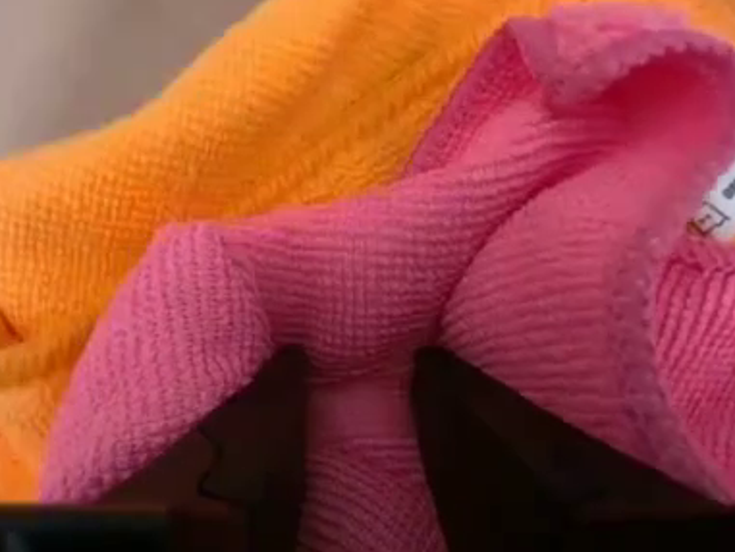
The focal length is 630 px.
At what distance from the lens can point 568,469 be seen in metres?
0.07

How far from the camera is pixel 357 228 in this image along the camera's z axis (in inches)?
3.66

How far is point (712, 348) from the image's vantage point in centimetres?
10.8

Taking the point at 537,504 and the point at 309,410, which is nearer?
the point at 537,504

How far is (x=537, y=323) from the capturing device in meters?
0.09

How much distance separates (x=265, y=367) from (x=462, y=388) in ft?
0.09

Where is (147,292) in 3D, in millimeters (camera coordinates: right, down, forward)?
(-30, 2, 83)

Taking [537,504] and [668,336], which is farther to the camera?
[668,336]

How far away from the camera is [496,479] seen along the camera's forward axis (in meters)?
0.08

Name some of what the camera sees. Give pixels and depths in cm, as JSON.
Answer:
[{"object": "pink towel", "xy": [510, 261], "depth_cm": 9.5}, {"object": "orange towel", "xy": [182, 126], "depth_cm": 9.6}]

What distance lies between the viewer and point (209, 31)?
11.8 cm

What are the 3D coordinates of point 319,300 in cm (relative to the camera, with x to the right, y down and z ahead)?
(-0.7, 0.3, 9.2)

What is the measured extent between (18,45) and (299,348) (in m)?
0.08

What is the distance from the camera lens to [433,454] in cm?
9.9

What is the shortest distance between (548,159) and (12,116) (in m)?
0.10

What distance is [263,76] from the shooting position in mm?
97

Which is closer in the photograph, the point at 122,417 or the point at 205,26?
the point at 122,417
